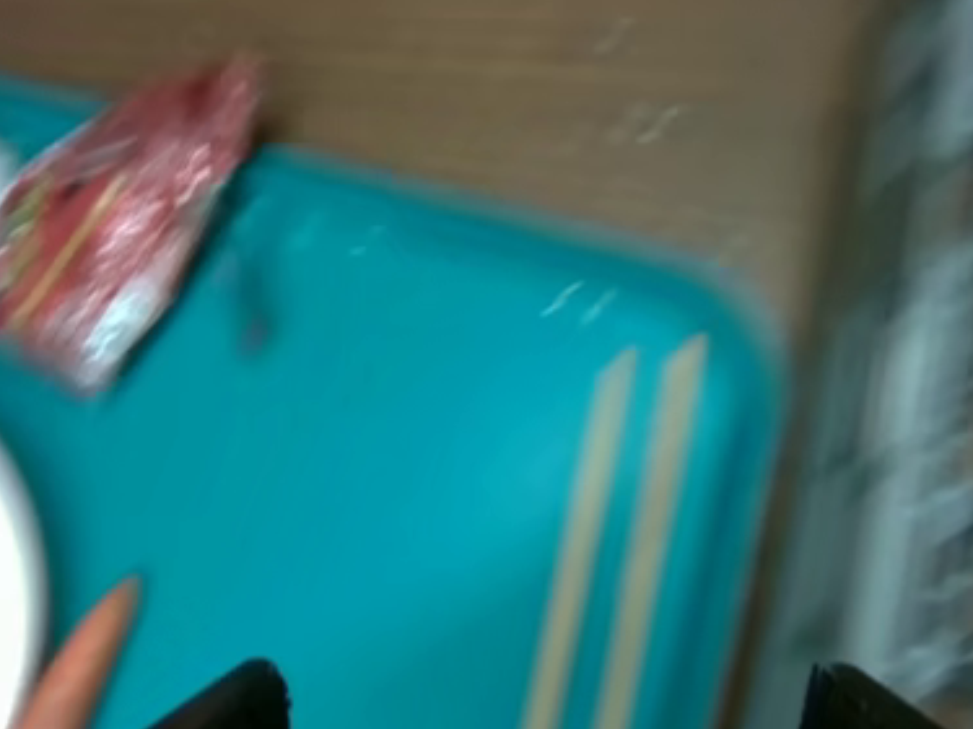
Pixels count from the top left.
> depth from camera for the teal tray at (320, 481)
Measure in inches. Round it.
12 in
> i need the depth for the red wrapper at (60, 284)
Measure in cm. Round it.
30 cm
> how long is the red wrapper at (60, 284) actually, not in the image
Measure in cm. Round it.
12 cm
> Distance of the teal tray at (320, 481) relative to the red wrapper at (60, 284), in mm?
115 mm
